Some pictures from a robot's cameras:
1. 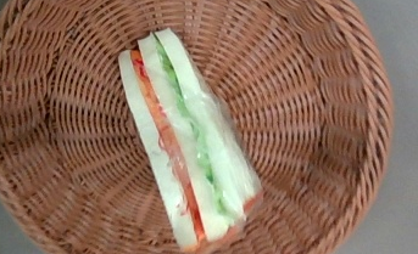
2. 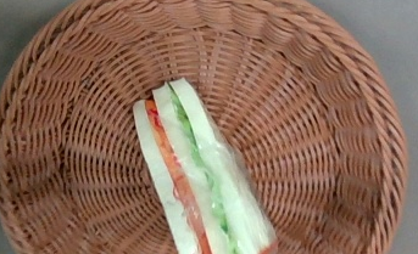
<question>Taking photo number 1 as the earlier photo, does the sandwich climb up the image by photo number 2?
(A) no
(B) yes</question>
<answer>(A) no</answer>
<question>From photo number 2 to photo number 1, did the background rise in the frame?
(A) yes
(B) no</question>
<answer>(A) yes</answer>
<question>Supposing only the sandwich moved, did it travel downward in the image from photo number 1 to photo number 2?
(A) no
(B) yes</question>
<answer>(B) yes</answer>
